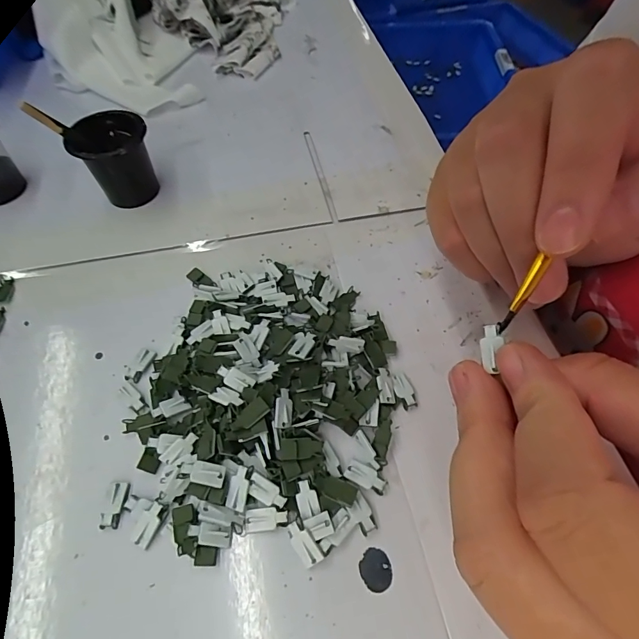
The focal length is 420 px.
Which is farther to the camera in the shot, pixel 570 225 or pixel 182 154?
pixel 182 154

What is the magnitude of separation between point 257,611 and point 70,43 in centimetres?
35.6

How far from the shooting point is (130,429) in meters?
0.156

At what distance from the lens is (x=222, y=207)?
220mm

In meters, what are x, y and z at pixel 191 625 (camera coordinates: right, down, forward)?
(-0.038, 0.091, 0.124)

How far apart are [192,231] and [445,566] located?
18.1 centimetres

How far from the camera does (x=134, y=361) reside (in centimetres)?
17.2

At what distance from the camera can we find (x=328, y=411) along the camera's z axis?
151mm

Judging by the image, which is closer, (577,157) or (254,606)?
(577,157)

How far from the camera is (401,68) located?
0.853 m

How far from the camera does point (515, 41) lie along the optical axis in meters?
1.119

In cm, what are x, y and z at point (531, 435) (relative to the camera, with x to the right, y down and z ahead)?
(4.6, 2.5, 9.0)

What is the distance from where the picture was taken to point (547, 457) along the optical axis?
0.276 feet

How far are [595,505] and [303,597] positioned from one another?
0.302ft

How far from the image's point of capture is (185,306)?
0.185m

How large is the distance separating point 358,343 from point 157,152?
0.560ft

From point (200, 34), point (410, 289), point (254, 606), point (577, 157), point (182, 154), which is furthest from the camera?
point (200, 34)

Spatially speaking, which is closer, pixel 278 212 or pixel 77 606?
pixel 77 606

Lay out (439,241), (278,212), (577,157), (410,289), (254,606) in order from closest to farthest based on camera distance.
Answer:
(577,157), (254,606), (439,241), (410,289), (278,212)

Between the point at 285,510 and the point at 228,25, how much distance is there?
36.4 cm

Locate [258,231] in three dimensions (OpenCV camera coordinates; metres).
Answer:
(-0.031, -0.045, 0.212)

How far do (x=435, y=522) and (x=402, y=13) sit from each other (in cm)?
120.6

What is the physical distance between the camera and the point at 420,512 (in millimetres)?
140
